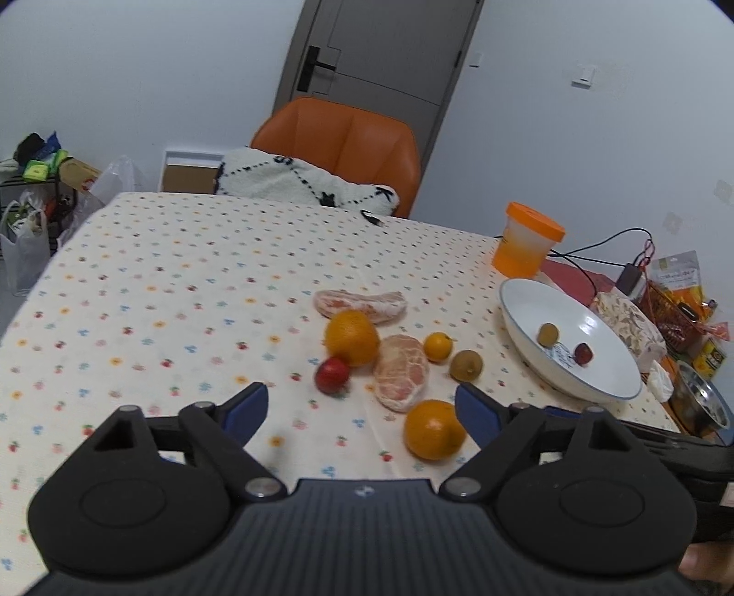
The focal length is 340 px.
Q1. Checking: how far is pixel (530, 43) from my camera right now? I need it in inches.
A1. roughly 39.9 inches

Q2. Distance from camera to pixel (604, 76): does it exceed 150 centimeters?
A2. no

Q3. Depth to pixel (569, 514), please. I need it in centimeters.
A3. roughly 4.5 centimeters

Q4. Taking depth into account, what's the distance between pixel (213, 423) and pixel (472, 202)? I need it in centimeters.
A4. roughly 154.7 centimeters

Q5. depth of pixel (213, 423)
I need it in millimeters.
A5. roughly 84 millimeters

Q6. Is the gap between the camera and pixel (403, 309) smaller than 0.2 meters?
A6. no

